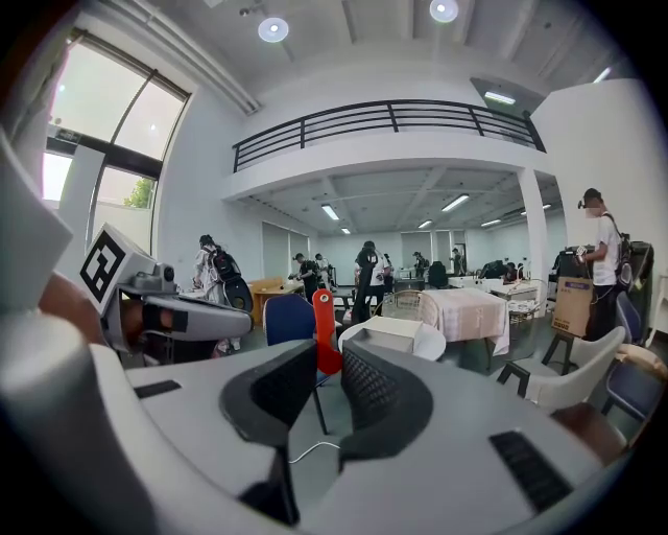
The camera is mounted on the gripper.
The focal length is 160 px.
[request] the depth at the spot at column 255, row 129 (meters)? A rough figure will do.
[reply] 2.55 meters
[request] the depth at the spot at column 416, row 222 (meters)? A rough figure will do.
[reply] 4.87 meters
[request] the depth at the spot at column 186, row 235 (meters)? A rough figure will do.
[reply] 1.93 meters
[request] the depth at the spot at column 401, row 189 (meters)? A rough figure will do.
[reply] 3.18 meters
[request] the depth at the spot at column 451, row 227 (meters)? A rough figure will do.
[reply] 4.64 meters
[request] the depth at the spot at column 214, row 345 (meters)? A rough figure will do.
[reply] 0.13 meters
